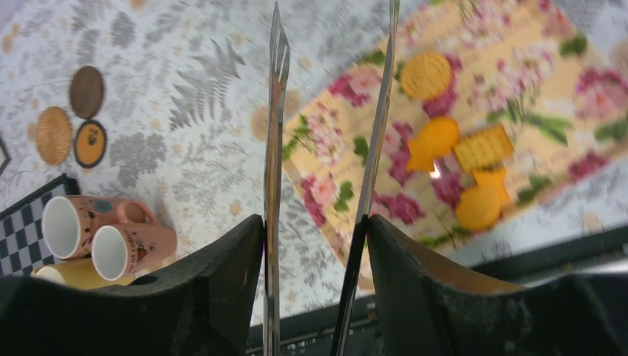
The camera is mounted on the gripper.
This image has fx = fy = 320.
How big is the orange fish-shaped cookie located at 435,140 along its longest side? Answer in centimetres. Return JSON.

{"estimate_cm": 6.4}

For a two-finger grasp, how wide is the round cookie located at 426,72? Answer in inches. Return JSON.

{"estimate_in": 1.9}

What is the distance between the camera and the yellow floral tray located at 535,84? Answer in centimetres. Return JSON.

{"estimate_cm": 28.7}

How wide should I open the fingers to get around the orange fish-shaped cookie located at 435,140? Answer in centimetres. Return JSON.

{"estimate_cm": 3.2}

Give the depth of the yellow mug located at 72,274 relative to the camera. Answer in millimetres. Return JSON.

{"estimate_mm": 422}

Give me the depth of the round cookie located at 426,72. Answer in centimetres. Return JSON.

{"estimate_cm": 31.3}

